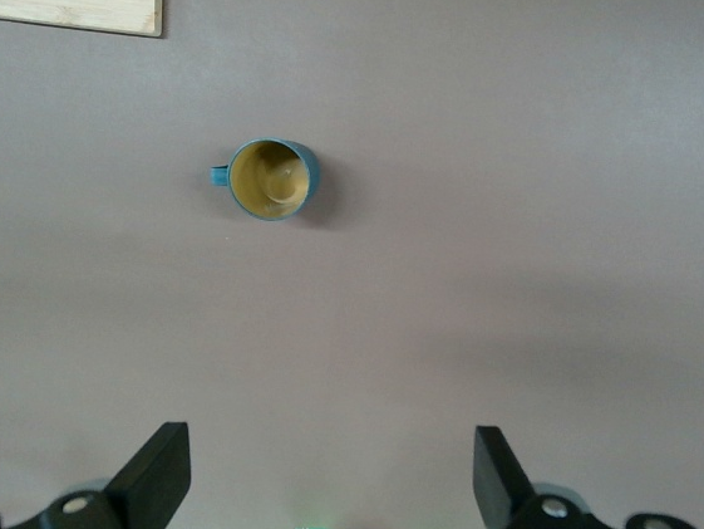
<question>Would point [481, 5] be more than 30 cm from the camera in this shot?</question>
<answer>Yep</answer>
<question>Where along the depth axis is point [443, 70], counting from the camera? Reply in plain English.</question>
<answer>It's about 53.1 cm away.</answer>
<question>Depth reading at point [239, 473]? Reply in plain English.</question>
<answer>Roughly 67.8 cm from the viewpoint.</answer>
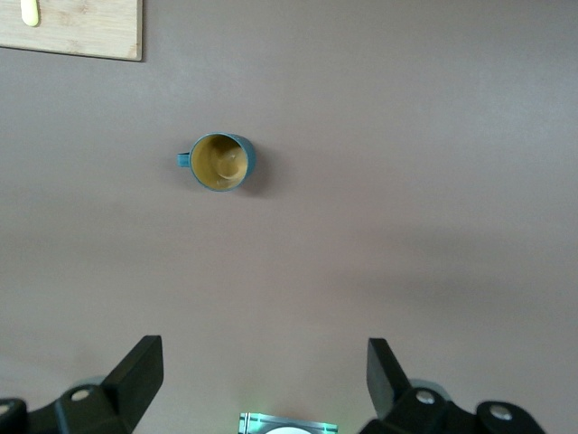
<question>Would point [9, 279] be more than 90 cm from the camera in this shot?</question>
<answer>Nope</answer>
<question>Where along the depth axis is point [112, 365], counting from the camera? Reply in plain English.</question>
<answer>It's about 67.8 cm away.</answer>
<question>Depth reading at point [506, 39]? Reply in plain English.</question>
<answer>Roughly 51.1 cm from the viewpoint.</answer>
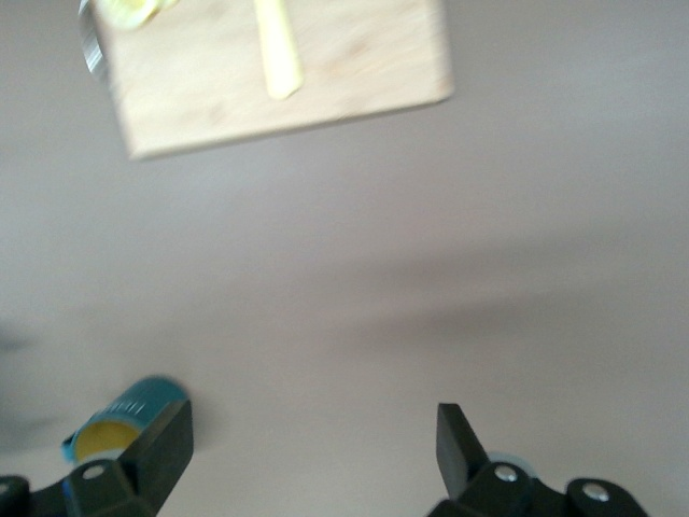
<question>Would point [506, 253] be more than 24 cm from the camera in this shot?</question>
<answer>Yep</answer>
<question>Where along the depth axis is point [418, 67], counting from the camera? Reply in plain English.</question>
<answer>It's about 42.0 cm away.</answer>
<question>Depth reading at point [558, 439]? Reply in plain English.</question>
<answer>Roughly 49.4 cm from the viewpoint.</answer>
